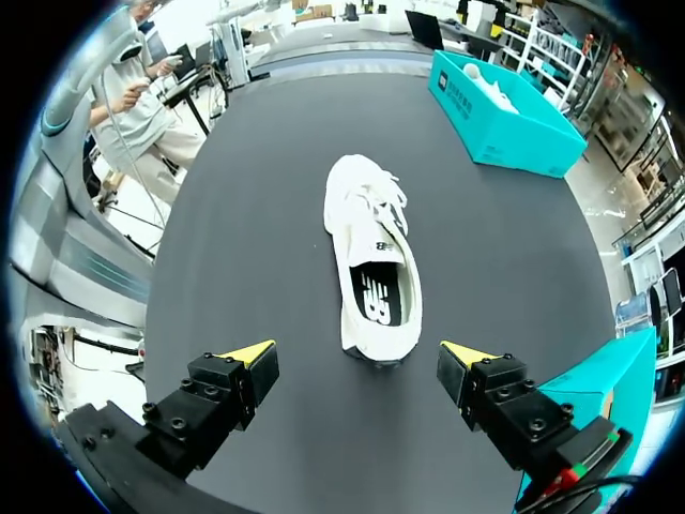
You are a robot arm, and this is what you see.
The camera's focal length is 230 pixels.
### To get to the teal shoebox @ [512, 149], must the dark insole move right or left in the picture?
Right

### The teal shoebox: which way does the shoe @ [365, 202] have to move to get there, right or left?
Right

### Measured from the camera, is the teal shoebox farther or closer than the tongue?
Farther

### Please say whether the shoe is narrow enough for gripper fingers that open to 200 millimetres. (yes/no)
Yes

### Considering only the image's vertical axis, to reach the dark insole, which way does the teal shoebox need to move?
Down

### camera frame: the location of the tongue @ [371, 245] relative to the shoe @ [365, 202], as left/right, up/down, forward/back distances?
5 millimetres right, 51 millimetres down, 35 millimetres back

